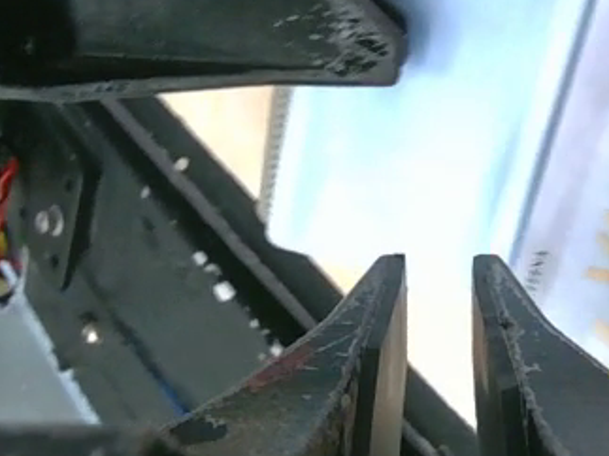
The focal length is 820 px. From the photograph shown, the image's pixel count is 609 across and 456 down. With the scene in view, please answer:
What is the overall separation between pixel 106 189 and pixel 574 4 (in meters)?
0.26

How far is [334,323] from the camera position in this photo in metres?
0.11

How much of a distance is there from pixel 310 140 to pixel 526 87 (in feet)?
0.19

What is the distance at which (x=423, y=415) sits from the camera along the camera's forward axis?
23.8 cm

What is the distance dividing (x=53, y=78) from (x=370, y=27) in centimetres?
6.4

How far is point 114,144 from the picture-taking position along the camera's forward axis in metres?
0.36

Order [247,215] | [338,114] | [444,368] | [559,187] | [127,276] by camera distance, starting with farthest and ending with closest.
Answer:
[127,276], [247,215], [444,368], [338,114], [559,187]

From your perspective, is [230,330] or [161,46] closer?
[161,46]

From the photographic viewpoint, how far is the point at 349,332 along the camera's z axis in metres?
0.10

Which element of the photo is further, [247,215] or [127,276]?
[127,276]

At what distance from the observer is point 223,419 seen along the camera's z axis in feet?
0.26

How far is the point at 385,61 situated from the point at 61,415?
320mm

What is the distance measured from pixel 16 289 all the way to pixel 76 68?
307mm

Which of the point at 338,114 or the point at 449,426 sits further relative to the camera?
the point at 449,426

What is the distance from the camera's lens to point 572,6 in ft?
0.51

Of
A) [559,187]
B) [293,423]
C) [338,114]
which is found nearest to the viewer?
[293,423]

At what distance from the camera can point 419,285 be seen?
0.21 metres

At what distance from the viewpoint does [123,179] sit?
0.36 m

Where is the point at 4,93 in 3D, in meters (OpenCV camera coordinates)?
(-0.057, -0.027, 0.170)

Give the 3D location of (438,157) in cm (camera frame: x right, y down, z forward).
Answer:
(3.1, -1.6, 18.5)

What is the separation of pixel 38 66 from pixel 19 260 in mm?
294

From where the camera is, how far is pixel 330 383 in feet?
0.29

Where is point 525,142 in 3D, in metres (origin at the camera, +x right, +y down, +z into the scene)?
(0.047, -0.018, 0.170)
